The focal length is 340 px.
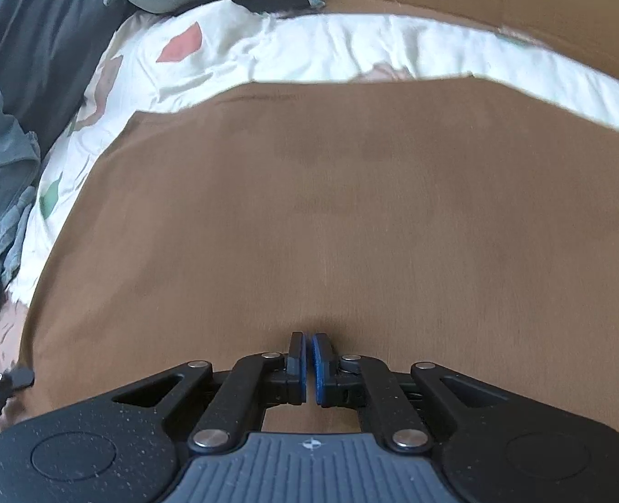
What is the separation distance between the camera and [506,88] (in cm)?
19.0

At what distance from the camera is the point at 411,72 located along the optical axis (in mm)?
247

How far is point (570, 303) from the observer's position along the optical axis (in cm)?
12.6

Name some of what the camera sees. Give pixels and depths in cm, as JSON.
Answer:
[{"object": "garment", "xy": [340, 205], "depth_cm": 19.5}]

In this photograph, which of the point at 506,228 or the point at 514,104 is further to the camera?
the point at 514,104

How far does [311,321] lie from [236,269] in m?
0.06

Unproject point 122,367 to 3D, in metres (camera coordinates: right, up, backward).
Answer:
(-0.124, -0.076, -0.190)

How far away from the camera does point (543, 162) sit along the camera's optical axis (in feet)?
0.53

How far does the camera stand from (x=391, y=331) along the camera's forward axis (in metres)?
0.15

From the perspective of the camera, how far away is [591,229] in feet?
0.45

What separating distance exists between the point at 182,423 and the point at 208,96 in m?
0.35

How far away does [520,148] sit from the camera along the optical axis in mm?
171

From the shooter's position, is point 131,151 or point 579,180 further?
point 131,151

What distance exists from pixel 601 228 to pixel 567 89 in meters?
0.14

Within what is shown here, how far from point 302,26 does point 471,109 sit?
10.77 inches

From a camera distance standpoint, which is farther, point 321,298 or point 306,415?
point 321,298

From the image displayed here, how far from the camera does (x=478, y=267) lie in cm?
15.3

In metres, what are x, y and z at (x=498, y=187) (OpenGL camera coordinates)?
(0.106, 0.037, -0.167)
